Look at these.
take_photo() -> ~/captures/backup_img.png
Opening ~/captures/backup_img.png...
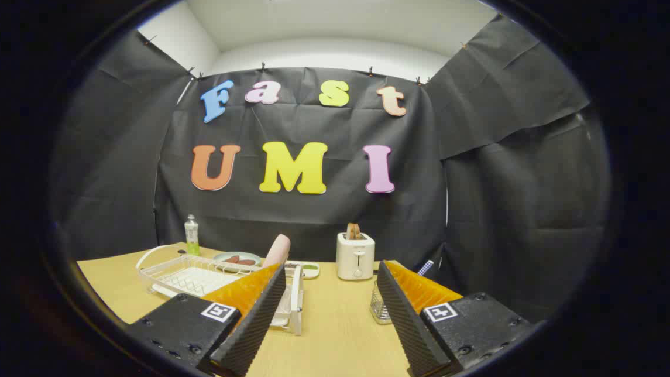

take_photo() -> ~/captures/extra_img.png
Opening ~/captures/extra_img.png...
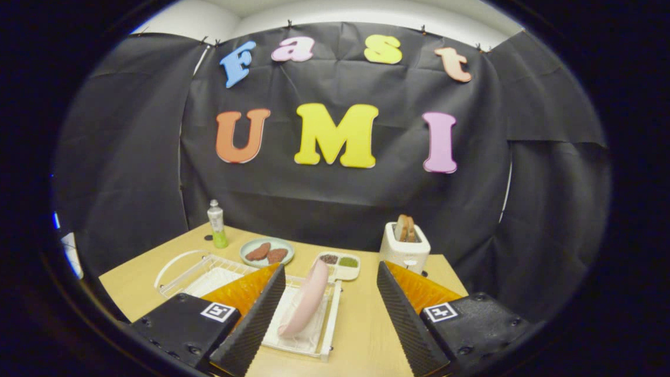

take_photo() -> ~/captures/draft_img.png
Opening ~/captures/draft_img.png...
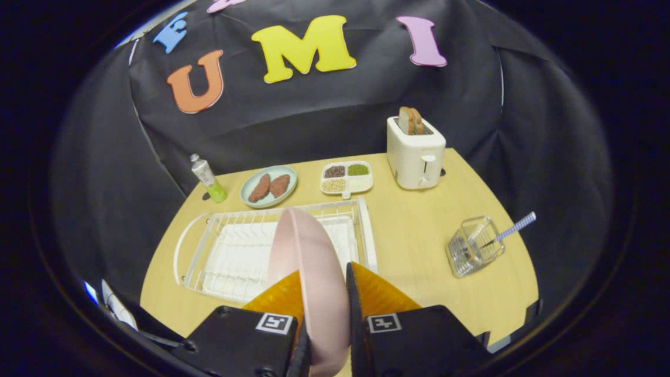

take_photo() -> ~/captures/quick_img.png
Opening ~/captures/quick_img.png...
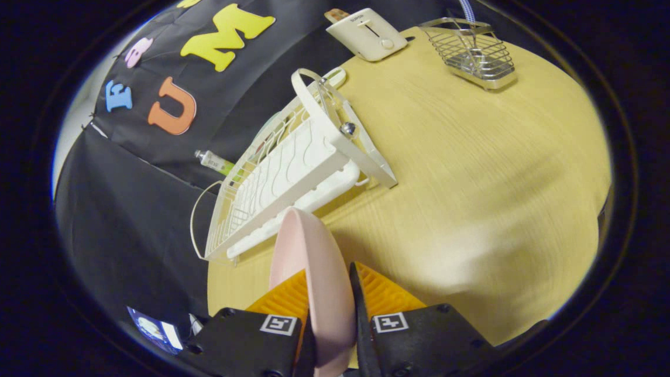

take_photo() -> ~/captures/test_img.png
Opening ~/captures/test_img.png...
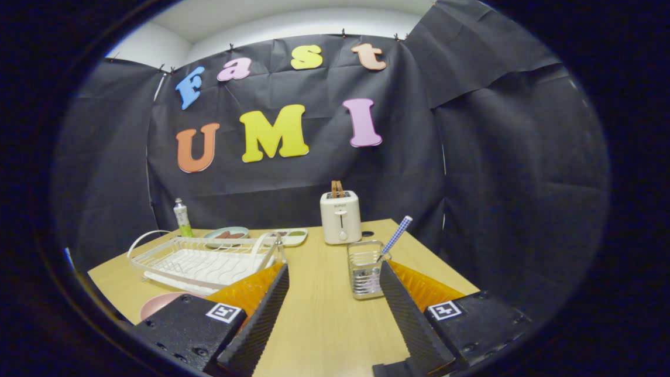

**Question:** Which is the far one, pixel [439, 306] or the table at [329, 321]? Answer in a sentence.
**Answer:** Depth comparison of pixel [439, 306] and the table at [329, 321]: the farther is the table at [329, 321].

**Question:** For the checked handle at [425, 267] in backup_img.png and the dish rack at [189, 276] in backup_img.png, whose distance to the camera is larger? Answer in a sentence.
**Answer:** Looking at the checked handle at [425, 267] in backup_img.png and the dish rack at [189, 276] in backup_img.png, the one further back is the dish rack.

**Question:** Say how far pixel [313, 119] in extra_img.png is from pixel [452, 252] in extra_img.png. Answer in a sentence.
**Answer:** In the real scene, pixel [313, 119] in extra_img.png and pixel [452, 252] in extra_img.png are separated by 1.018 m, point to point.

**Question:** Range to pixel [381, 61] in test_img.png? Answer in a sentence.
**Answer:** In camera coordinates, pixel [381, 61] in test_img.png has a depth of 0.896 m.

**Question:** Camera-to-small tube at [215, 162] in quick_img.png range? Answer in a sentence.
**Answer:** From the lens, the small tube at [215, 162] in quick_img.png is about 0.565 m away.

